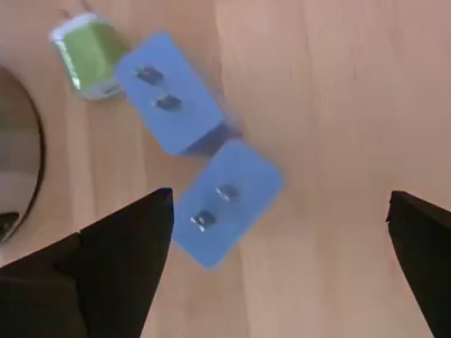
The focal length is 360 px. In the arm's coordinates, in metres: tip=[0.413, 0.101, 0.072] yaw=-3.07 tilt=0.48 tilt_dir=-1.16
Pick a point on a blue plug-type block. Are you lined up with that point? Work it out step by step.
Blue plug-type block: at (228, 198)
Where the gripper would land: (292, 194)
Offset right in the image: about -0.022 m
Offset up in the image: about 0.001 m
Image right, in the arm's axes = (cos(yaw), sin(yaw)) = (cos(-3.07), sin(-3.07)) = (-0.997, -0.072)
Image up, in the arm's axes = (-sin(yaw), cos(yaw)) = (0.072, -0.997)
Move = offset right * image right + offset up * image up = -0.022 * (-0.997, -0.072) + 0.001 * (0.072, -0.997) = (0.022, 0.001) m
New position = tip + move = (0.413, 0.101) + (0.022, 0.001) = (0.435, 0.102) m
Distance to move = sqrt(0.022^2 + 0.001^2) = 0.022 m
Lined up (within 0.02 m)? 0.022 >= 0.02, so no
